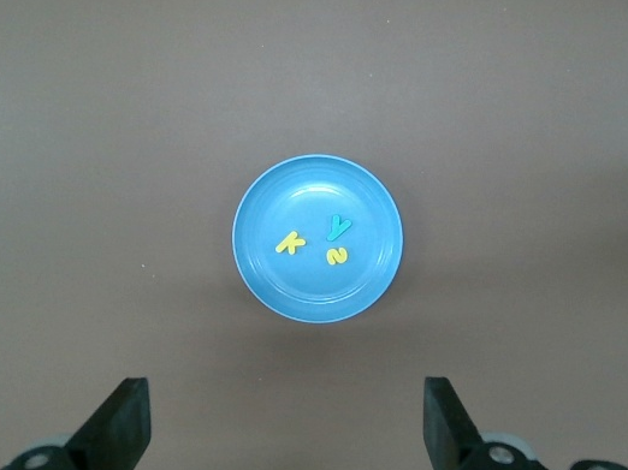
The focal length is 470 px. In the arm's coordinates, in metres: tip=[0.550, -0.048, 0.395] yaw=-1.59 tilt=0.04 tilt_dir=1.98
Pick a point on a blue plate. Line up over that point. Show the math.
Blue plate: at (318, 225)
Spot straight below the gripper: (322, 229)
Offset right in the picture ≈ -0.005 m
Offset up in the picture ≈ 0.004 m
Picture right, in the arm's axes = (cos(yaw), sin(yaw)) = (cos(-1.59), sin(-1.59)) = (-0.019, -1.000)
Picture up, in the arm's axes = (-sin(yaw), cos(yaw)) = (1.000, -0.019)
Move = offset right · picture right + offset up · picture up = -0.005 · (-0.019, -1.000) + 0.004 · (1.000, -0.019) = (0.004, 0.005) m
New position = tip + move = (0.550, -0.048) + (0.004, 0.005) = (0.554, -0.043) m
Distance to move = √(0.004² + 0.005²) = 0.006 m
Lined up to begin with (within 0.02 m)? 0.006 < 0.02, so yes
